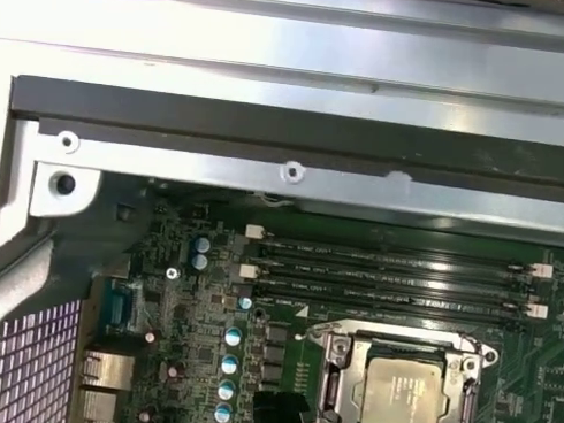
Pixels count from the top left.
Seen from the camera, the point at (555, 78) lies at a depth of 29.5 cm.
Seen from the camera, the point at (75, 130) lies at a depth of 10.0 cm.
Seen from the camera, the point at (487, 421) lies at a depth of 25.3 cm.
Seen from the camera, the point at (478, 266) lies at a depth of 25.7 cm.
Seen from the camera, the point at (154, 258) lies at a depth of 24.9 cm.
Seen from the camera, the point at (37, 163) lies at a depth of 10.1 cm.
